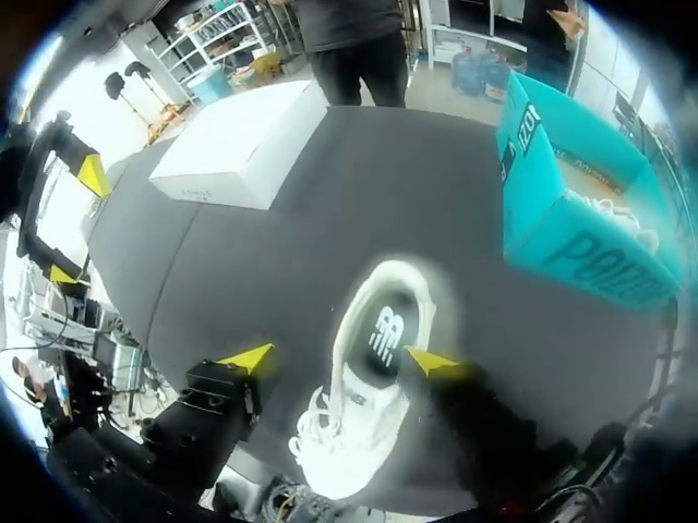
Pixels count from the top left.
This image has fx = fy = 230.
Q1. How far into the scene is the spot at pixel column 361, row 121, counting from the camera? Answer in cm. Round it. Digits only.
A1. 41

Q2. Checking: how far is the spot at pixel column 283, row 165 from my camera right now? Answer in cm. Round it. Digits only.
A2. 38

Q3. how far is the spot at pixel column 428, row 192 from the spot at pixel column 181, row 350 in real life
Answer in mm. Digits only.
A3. 502

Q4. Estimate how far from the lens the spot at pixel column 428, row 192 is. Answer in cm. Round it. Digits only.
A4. 32

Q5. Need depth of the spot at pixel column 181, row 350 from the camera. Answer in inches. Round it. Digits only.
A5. 13

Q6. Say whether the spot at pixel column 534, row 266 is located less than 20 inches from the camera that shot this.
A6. yes

